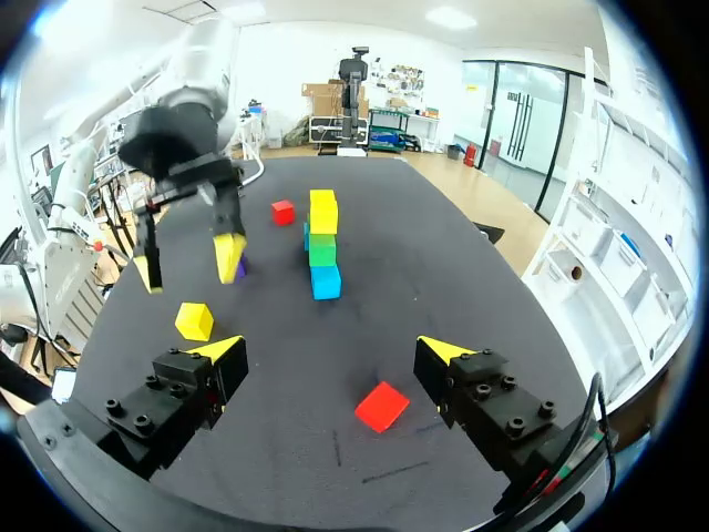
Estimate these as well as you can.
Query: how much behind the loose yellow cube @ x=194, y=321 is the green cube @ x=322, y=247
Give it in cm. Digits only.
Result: 6.3
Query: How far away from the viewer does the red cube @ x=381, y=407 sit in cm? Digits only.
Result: 15.1
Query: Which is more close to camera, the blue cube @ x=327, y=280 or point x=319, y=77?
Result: blue cube @ x=327, y=280
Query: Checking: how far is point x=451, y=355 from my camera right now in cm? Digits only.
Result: 7.9
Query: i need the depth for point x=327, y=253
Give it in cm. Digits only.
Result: 26.3
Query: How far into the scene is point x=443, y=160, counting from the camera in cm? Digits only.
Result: 402.9
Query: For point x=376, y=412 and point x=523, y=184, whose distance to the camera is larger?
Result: point x=523, y=184
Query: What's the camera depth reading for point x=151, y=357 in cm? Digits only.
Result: 18.1
